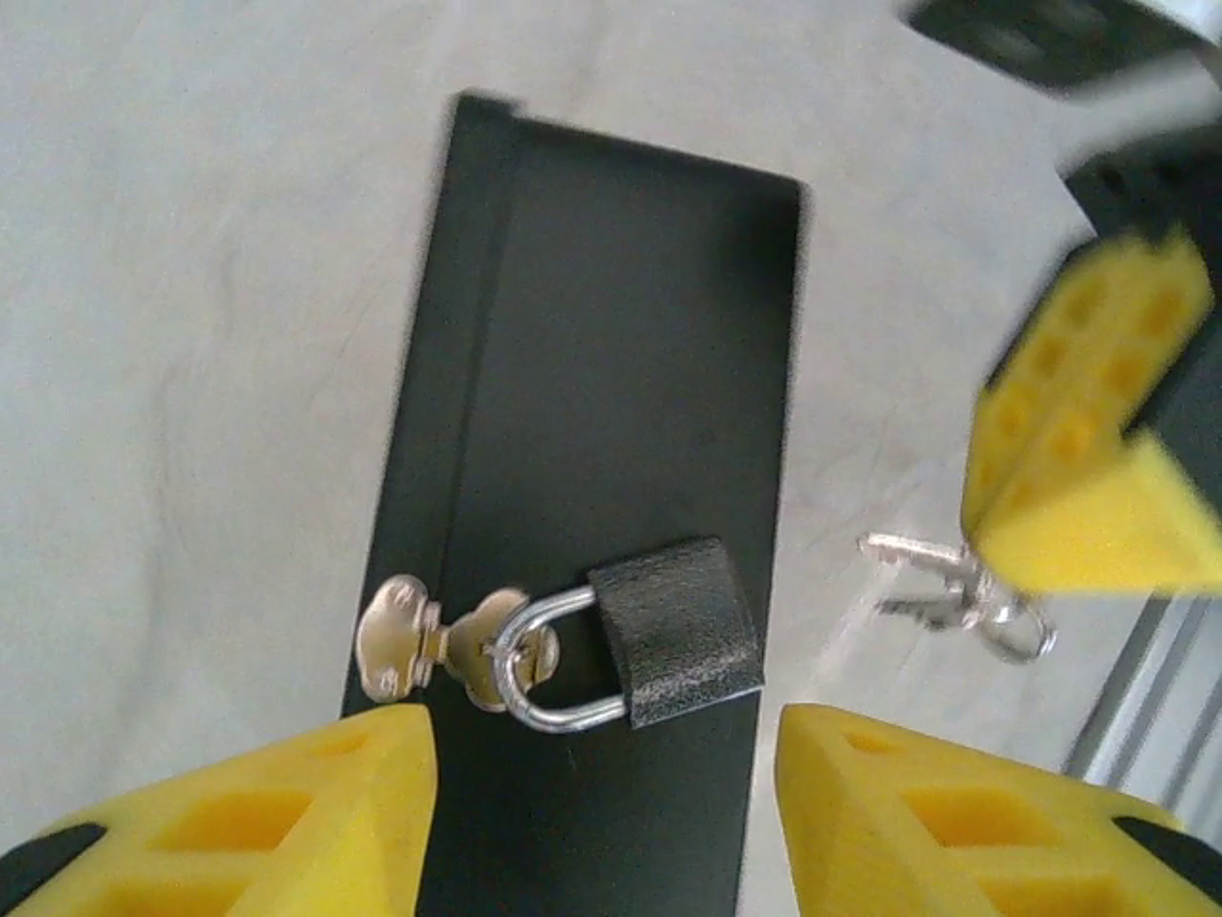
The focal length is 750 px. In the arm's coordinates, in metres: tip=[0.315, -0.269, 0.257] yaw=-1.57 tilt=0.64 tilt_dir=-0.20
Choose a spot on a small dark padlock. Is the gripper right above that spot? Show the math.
Small dark padlock: pixel (673, 633)
Where the gripper would land: (563, 687)
Error right in the image ≈ 0.021 m
Error up in the image ≈ 0.010 m
Image right, in the arm's axes = (cos(yaw), sin(yaw)) = (cos(-1.57), sin(-1.57)) = (0.001, -1.000)
Image up, in the arm's axes = (-sin(yaw), cos(yaw)) = (1.000, 0.001)
Move = error right · image right + error up · image up = 0.021 · (0.001, -1.000) + 0.010 · (1.000, 0.001) = (0.010, -0.021) m
Goal = tip + move = (0.315, -0.269) + (0.010, -0.021) = (0.325, -0.290) m
Length of the move = √(0.010² + (-0.021)²) = 0.023 m
Lined up (within 0.02 m)? 0.023 ≥ 0.02, so no
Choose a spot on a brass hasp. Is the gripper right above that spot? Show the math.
Brass hasp: pixel (443, 644)
Where the gripper would land: (563, 687)
Error right in the image ≈ -0.023 m
Error up in the image ≈ 0.008 m
Image right, in the arm's axes = (cos(yaw), sin(yaw)) = (cos(-1.57), sin(-1.57)) = (0.001, -1.000)
Image up, in the arm's axes = (-sin(yaw), cos(yaw)) = (1.000, 0.001)
Move = error right · image right + error up · image up = -0.023 · (0.001, -1.000) + 0.008 · (1.000, 0.001) = (0.008, 0.023) m
Goal = tip + move = (0.315, -0.269) + (0.008, 0.023) = (0.323, -0.246) m
Length of the move = √(0.008² + 0.023²) = 0.024 m
Lined up (within 0.02 m)? 0.024 ≥ 0.02, so no
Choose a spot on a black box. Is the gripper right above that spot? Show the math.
Black box: pixel (611, 344)
Where the gripper would land: (563, 687)
Error right in the image ≈ 0.011 m
Error up in the image ≈ 0.071 m
Image right, in the arm's axes = (cos(yaw), sin(yaw)) = (cos(-1.57), sin(-1.57)) = (0.001, -1.000)
Image up, in the arm's axes = (-sin(yaw), cos(yaw)) = (1.000, 0.001)
Move = error right · image right + error up · image up = 0.011 · (0.001, -1.000) + 0.071 · (1.000, 0.001) = (0.071, -0.011) m
Goal = tip + move = (0.315, -0.269) + (0.071, -0.011) = (0.386, -0.280) m
Length of the move = √(0.071² + (-0.011)²) = 0.072 m
Lined up (within 0.02 m)? 0.072 ≥ 0.02, so no
